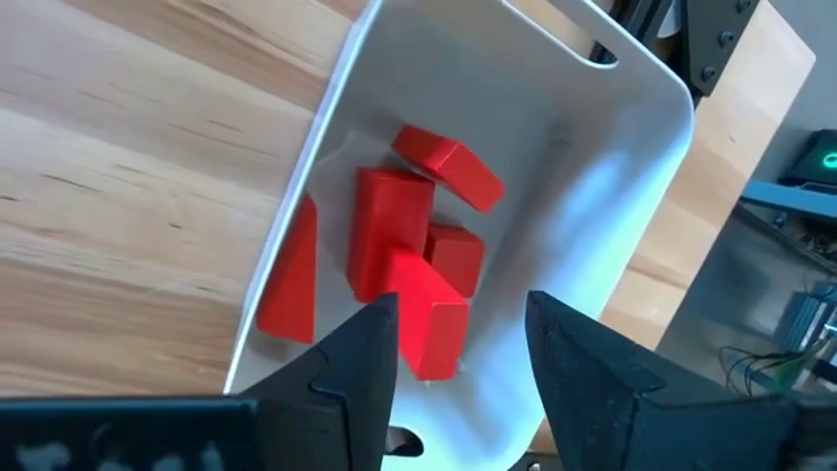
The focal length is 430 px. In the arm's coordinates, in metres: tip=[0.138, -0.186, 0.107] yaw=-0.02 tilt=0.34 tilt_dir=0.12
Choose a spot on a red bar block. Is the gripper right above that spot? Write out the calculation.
Red bar block: pixel (432, 302)
Spot straight below the gripper: (381, 216)
Error right in the picture ≈ 0.003 m
Error up in the picture ≈ -0.016 m
Picture right, in the arm's axes = (cos(yaw), sin(yaw)) = (cos(-0.02), sin(-0.02)) = (1.000, -0.020)
Picture up, in the arm's axes = (-sin(yaw), cos(yaw)) = (0.020, 1.000)
Move = error right × picture right + error up × picture up = 0.003 × (1.000, -0.020) + (-0.016) × (0.020, 1.000) = (0.003, -0.016) m
Target = tip + move = (0.138, -0.186) + (0.003, -0.016) = (0.141, -0.202) m
Distance to move = √(0.003² + (-0.016)²) = 0.016 m
Lined up (within 0.02 m)? 0.016 < 0.02, so yes
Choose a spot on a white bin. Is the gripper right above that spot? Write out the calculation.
White bin: pixel (577, 126)
Spot straight below the gripper: (381, 216)
Error right in the picture ≈ 0.113 m
Error up in the picture ≈ 0.038 m
Picture right, in the arm's axes = (cos(yaw), sin(yaw)) = (cos(-0.02), sin(-0.02)) = (1.000, -0.020)
Picture up, in the arm's axes = (-sin(yaw), cos(yaw)) = (0.020, 1.000)
Move = error right × picture right + error up × picture up = 0.113 × (1.000, -0.020) + 0.038 × (0.020, 1.000) = (0.114, 0.036) m
Target = tip + move = (0.138, -0.186) + (0.114, 0.036) = (0.252, -0.150) m
Distance to move = √(0.114² + 0.036²) = 0.120 m
Lined up (within 0.02 m)? 0.120 ≥ 0.02, so no
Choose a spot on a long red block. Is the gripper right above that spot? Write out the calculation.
Long red block: pixel (285, 318)
Spot straight below the gripper: (381, 216)
Error right in the picture ≈ -0.046 m
Error up in the picture ≈ -0.041 m
Picture right, in the arm's axes = (cos(yaw), sin(yaw)) = (cos(-0.02), sin(-0.02)) = (1.000, -0.020)
Picture up, in the arm's axes = (-sin(yaw), cos(yaw)) = (0.020, 1.000)
Move = error right × picture right + error up × picture up = -0.046 × (1.000, -0.020) + (-0.041) × (0.020, 1.000) = (-0.047, -0.040) m
Target = tip + move = (0.138, -0.186) + (-0.047, -0.040) = (0.091, -0.226) m
Distance to move = √((-0.047)² + (-0.040)²) = 0.062 m
Lined up (within 0.02 m)? 0.062 ≥ 0.02, so no
